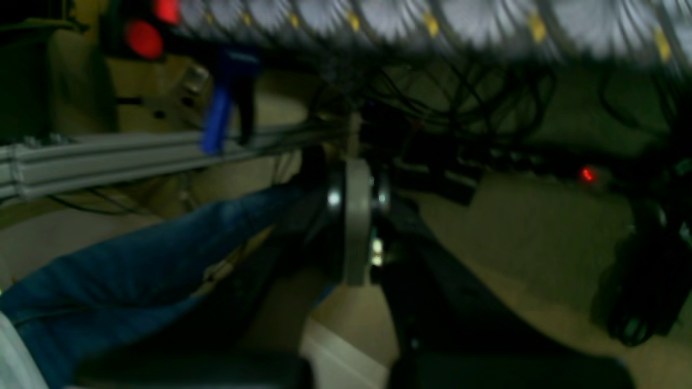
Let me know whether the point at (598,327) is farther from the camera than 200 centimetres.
No
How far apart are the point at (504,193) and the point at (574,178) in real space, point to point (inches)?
7.5 inches
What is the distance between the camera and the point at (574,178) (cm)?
It's about 69.1 centimetres away.
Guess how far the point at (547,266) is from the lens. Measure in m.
About 0.833 metres from the camera.
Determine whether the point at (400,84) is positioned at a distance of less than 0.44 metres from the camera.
No
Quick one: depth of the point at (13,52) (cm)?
82.0 centimetres from the camera.
